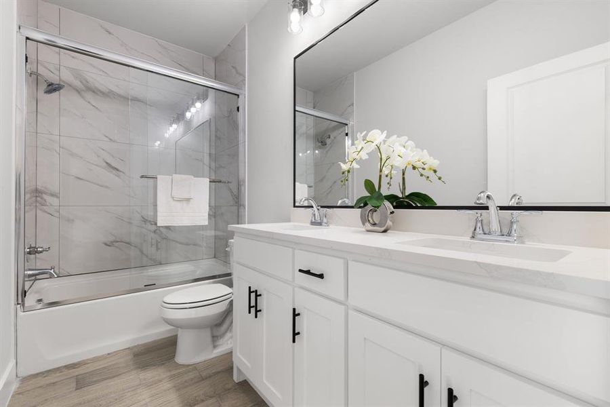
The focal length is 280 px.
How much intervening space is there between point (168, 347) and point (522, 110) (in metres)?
2.30

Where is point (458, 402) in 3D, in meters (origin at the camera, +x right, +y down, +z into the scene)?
(0.34, 0.44, 0.63)

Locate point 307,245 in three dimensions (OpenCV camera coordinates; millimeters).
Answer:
(9, 154, 1053)

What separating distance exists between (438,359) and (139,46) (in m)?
3.23

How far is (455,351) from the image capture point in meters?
0.63

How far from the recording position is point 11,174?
5.09ft

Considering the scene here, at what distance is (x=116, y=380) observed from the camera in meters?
1.56

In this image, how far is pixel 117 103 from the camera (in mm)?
2273

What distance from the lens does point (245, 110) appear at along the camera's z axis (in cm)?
246

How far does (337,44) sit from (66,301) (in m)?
2.23

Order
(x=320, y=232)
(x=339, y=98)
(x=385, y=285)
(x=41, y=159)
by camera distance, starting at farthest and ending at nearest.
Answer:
(x=41, y=159) → (x=339, y=98) → (x=320, y=232) → (x=385, y=285)

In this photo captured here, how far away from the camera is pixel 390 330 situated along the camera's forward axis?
2.49 ft

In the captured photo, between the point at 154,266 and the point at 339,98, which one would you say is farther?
the point at 154,266

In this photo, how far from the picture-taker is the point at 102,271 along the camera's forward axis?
7.27ft

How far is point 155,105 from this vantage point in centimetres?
230

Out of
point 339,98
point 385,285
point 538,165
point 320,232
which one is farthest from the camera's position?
point 339,98

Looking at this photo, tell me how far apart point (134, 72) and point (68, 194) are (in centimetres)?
106

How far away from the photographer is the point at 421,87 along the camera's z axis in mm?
1232

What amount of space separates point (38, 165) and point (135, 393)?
1807 millimetres

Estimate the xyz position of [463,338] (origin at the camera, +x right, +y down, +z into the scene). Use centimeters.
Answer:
(34, 29, 61)

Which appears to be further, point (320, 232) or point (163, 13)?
point (163, 13)

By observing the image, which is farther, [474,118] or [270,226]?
[270,226]

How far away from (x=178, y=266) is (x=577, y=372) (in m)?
2.43
